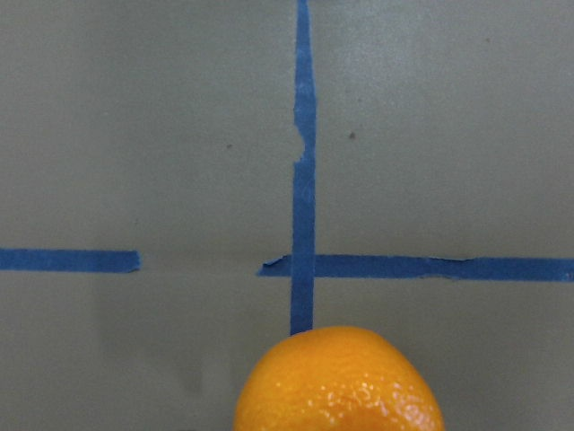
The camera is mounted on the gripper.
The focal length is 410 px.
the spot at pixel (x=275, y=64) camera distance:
7.3 in
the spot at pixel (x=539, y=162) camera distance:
7.0 in
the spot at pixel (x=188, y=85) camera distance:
7.3 in
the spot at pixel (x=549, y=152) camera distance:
7.0 in
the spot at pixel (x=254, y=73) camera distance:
7.3 in
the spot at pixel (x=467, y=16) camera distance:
7.2 in
